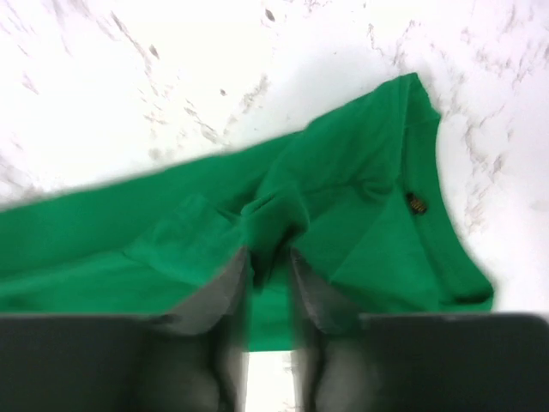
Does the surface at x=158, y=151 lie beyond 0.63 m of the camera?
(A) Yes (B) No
B
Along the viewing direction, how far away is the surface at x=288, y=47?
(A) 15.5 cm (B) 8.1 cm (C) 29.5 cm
C
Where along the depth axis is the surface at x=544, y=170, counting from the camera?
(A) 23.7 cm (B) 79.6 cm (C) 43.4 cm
A
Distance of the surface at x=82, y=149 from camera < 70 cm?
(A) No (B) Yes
B
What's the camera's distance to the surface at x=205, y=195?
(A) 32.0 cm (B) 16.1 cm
A
